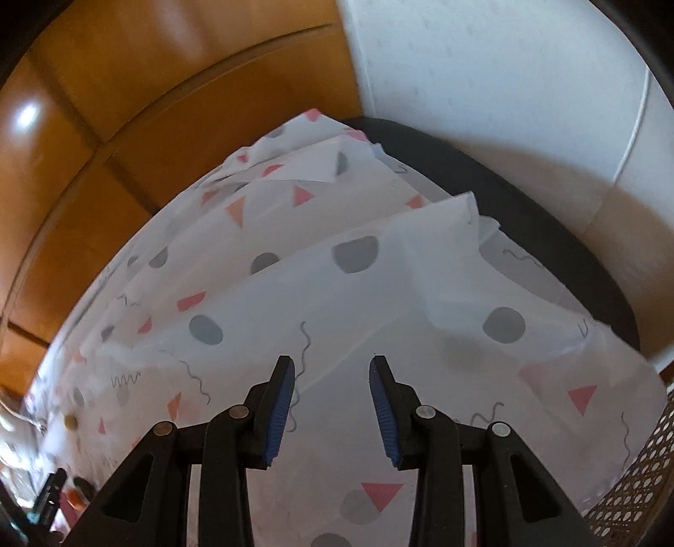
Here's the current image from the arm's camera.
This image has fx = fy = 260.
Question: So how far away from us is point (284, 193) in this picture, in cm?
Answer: 25.8 centimetres

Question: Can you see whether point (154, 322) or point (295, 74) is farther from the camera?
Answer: Point (295, 74)

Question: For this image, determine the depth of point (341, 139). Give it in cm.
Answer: 25.6 centimetres

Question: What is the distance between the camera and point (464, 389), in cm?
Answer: 15.6 centimetres

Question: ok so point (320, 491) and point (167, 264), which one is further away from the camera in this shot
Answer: Point (167, 264)

